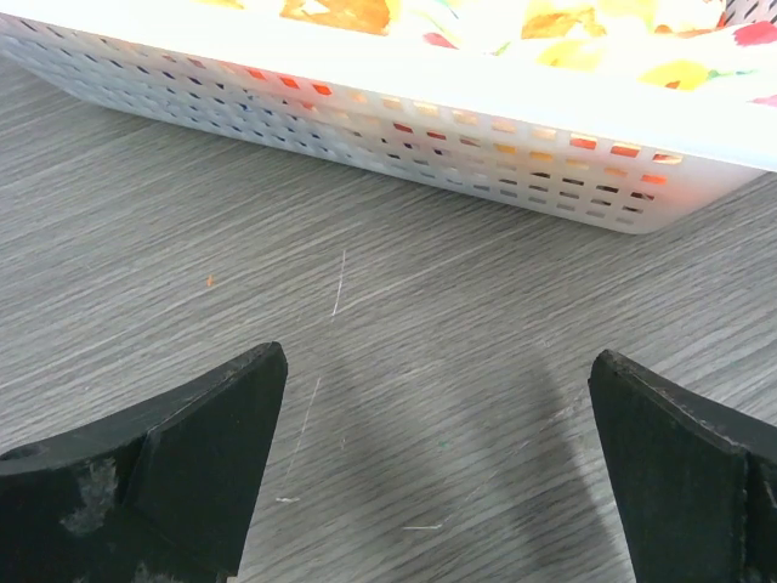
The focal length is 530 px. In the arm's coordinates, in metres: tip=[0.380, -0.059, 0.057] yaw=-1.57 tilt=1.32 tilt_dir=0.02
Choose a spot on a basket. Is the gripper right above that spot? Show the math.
Basket: at (568, 146)
Going straight down, the gripper lands at: (446, 399)
Offset right in the image ≈ 0.038 m
Offset up in the image ≈ 0.048 m
Image right, in the arm's axes = (cos(yaw), sin(yaw)) = (cos(-1.57), sin(-1.57)) = (0.001, -1.000)
Image up, in the arm's axes = (-sin(yaw), cos(yaw)) = (1.000, 0.001)
Move = offset right · image right + offset up · image up = 0.038 · (0.001, -1.000) + 0.048 · (1.000, 0.001) = (0.048, -0.038) m
Target = tip + move = (0.380, -0.059) + (0.048, -0.038) = (0.428, -0.097) m
Distance to move = √(0.048² + (-0.038)²) = 0.061 m
Lined up (within 0.02 m)? 0.061 ≥ 0.02, so no
